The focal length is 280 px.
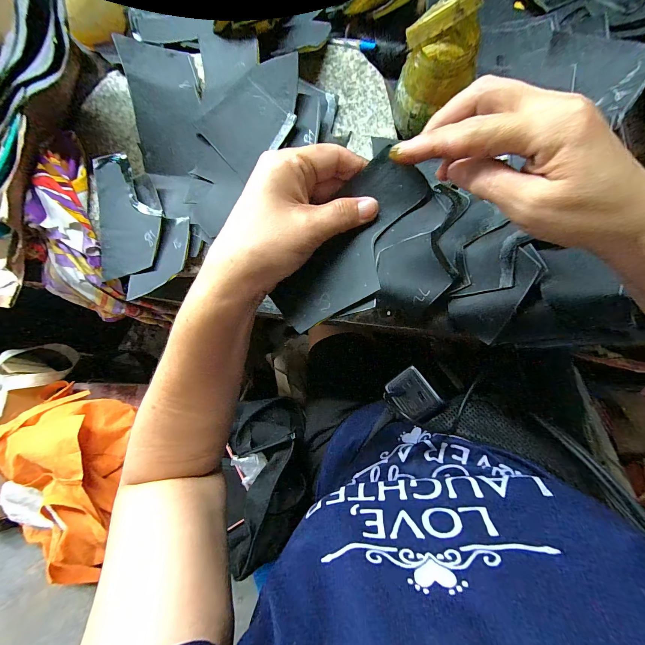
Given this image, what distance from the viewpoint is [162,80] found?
0.337 metres

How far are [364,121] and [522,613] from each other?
407 millimetres

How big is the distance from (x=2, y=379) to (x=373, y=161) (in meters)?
0.734

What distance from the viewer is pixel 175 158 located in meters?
0.325

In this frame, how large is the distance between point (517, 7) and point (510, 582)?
0.528 metres

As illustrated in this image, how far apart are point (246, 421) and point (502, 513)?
375 mm

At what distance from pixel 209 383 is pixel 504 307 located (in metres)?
0.264

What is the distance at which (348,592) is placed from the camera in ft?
0.556

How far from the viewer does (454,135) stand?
0.156 metres

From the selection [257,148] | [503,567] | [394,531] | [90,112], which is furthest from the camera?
[90,112]

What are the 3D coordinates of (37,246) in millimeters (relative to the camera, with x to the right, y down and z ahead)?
(-341, -91, 340)

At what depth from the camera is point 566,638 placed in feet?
0.439

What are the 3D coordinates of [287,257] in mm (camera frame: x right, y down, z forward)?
(-22, -40, 175)

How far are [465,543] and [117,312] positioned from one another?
1.397ft

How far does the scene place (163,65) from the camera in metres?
0.339

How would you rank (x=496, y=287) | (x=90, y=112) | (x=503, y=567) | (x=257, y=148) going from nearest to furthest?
(x=503, y=567) → (x=496, y=287) → (x=257, y=148) → (x=90, y=112)

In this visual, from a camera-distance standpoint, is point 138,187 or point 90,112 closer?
point 138,187

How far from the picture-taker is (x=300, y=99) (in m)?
0.296

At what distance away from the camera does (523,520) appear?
19.3cm

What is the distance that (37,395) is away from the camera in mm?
525

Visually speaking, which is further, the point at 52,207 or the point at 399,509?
the point at 52,207

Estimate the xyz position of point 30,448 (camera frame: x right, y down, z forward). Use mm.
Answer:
(-410, 176, 399)

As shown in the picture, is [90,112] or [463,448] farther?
[90,112]
